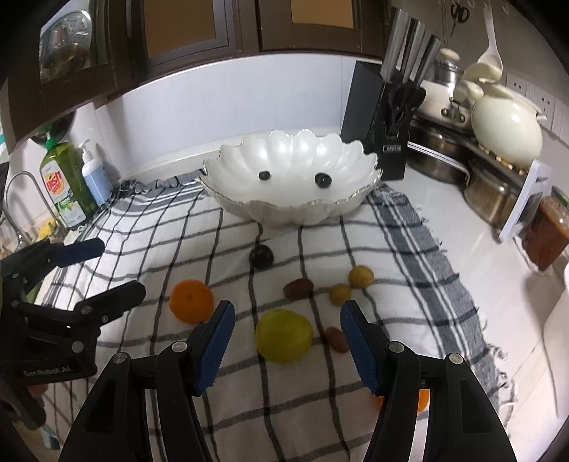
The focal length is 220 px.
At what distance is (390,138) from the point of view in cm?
33.2

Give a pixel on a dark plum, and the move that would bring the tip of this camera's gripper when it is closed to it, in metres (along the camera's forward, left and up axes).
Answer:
[261,257], offset (0.117, 0.031, 0.022)

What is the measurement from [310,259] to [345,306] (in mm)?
149

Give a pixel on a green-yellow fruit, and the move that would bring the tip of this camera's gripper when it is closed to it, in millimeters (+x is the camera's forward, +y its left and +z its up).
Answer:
(283, 335), offset (27, 4, -32)

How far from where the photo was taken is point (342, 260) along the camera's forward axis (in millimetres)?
256

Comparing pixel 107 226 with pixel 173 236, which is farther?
pixel 107 226

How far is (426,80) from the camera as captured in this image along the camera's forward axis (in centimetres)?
29.6

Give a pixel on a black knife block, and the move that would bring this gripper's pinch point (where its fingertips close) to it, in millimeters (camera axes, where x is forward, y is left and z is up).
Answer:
(377,117), offset (175, -151, 252)

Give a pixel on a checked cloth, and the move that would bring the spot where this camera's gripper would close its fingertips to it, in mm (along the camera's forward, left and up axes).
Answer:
[160, 220], offset (212, 227, 79)

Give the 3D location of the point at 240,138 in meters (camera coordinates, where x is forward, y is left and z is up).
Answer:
(0.453, 0.109, 0.242)

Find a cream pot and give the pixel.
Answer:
(505, 128)

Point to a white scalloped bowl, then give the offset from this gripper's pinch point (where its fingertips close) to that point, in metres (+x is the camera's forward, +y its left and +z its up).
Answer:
(277, 213), offset (0.112, 0.012, 0.071)

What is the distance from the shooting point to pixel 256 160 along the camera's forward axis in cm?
41.4

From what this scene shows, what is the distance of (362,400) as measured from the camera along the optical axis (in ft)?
0.470

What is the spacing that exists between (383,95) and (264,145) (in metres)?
0.253

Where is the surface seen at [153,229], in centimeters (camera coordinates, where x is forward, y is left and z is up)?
(32.4, 22.9, 2.6)

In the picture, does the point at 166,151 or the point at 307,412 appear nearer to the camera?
the point at 307,412

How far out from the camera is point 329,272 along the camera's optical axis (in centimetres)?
24.5

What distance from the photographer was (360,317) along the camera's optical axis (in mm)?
97

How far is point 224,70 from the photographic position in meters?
0.332

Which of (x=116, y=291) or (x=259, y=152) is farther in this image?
(x=259, y=152)

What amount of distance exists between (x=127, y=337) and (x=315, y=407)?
21.5 cm

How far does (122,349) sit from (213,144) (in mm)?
442
